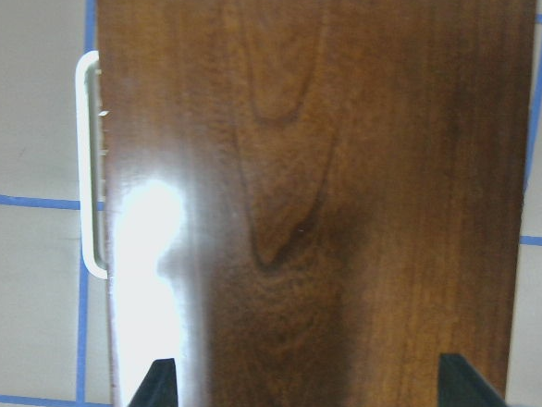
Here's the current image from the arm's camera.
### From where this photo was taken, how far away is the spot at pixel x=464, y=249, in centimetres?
Roughly 21 centimetres from the viewpoint.

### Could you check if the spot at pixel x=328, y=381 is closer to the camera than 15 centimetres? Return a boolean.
false

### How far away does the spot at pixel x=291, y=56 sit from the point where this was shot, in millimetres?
It's 201 millimetres away.

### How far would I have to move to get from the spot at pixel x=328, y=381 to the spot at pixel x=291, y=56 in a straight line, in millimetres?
I'd say 162 millimetres.

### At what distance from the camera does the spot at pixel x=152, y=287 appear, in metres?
Depth: 0.21 metres.

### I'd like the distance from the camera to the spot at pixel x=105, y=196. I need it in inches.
It's roughly 8 inches from the lens.

